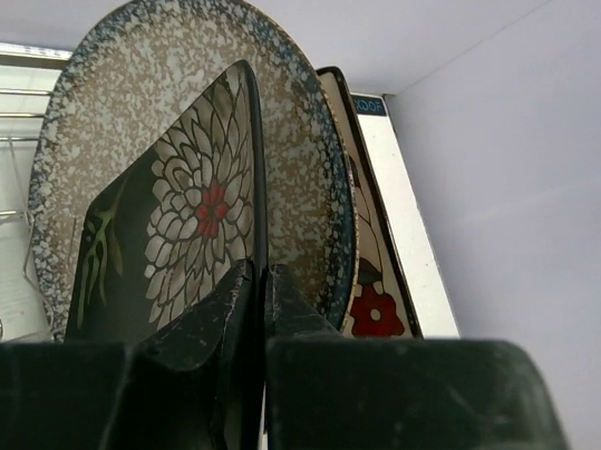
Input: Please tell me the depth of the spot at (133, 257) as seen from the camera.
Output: 23.2 cm
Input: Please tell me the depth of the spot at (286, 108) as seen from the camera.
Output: 22.0 cm
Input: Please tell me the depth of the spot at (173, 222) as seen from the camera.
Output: 21.0 cm
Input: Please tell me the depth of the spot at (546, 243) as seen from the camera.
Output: 63.6 cm
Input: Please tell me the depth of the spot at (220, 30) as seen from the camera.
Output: 23.5 cm
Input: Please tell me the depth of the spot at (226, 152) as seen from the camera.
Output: 17.9 cm
